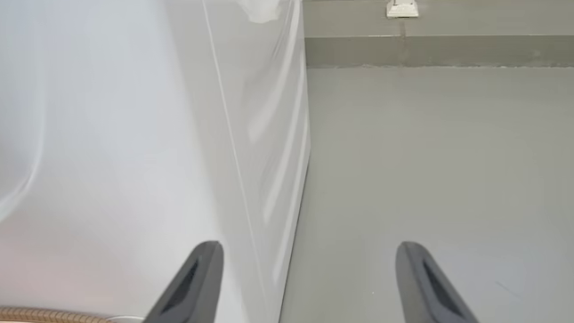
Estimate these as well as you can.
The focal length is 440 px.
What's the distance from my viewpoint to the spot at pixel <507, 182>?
Roughly 644 millimetres.

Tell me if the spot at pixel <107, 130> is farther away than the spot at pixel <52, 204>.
nope

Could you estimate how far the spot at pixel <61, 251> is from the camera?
324 millimetres or so.

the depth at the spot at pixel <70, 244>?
Approximately 316 millimetres.

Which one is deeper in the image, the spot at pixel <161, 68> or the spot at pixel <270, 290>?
The spot at pixel <270, 290> lies farther out.

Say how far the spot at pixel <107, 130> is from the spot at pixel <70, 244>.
Roughly 121 millimetres.

